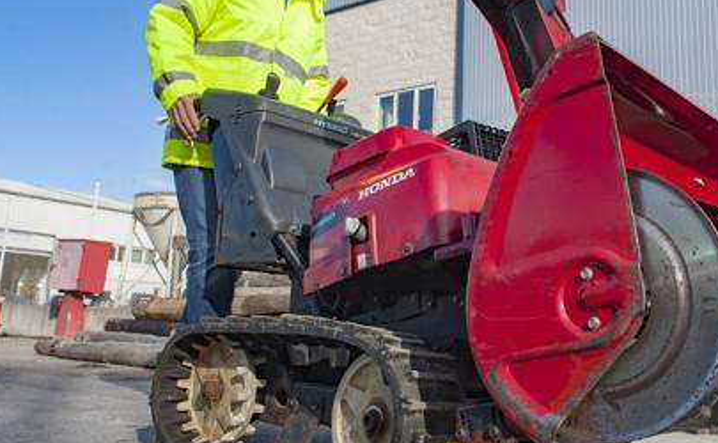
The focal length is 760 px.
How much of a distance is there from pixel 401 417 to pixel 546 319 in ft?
1.90

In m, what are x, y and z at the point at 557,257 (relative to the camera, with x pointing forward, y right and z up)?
(2.20, 0.58, -0.11)

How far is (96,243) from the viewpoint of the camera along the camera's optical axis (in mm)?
12680

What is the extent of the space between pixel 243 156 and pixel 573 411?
6.67ft

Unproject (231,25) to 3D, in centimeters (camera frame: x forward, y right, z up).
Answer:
(399, -66, 102)

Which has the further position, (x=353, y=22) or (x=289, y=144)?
(x=353, y=22)

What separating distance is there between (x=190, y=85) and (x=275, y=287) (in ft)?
16.1

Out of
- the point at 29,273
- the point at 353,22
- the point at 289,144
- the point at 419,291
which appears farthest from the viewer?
the point at 29,273

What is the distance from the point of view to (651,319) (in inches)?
83.4

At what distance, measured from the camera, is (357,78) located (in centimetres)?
1617

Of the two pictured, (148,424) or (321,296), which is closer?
(321,296)

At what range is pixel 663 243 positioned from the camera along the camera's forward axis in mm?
2162

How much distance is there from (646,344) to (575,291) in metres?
0.24

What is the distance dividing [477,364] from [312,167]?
171 cm

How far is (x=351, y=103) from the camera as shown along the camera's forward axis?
16.2m

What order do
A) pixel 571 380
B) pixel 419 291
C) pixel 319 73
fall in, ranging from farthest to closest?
pixel 319 73 > pixel 419 291 > pixel 571 380

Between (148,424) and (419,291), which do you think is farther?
(148,424)

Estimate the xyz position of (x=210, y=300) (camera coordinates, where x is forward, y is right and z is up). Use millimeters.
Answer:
(4003, -757, -402)

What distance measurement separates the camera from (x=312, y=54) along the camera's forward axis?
439 cm

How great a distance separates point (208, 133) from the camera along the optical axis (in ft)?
12.8

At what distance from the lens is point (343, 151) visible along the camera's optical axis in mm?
3309

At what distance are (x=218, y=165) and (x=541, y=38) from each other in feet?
5.45

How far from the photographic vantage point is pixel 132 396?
6039 mm
